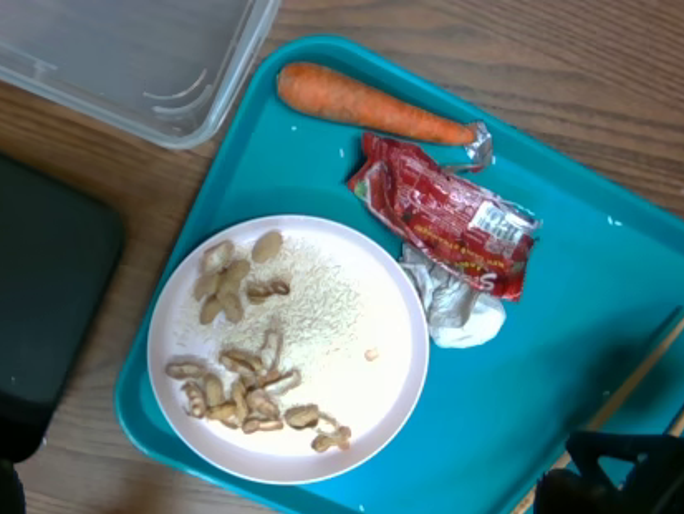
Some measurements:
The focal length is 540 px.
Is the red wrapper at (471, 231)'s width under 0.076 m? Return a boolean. true
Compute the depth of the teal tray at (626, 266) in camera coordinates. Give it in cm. It's roughly 37.5 cm from the lens.
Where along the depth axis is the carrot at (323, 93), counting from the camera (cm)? Around 31.8 cm.
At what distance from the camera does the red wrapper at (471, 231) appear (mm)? I'd say 348 mm.
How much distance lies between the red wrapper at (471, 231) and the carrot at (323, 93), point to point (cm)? Approximately 12.9 cm.
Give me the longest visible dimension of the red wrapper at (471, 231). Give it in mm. Around 123 mm, longest side.
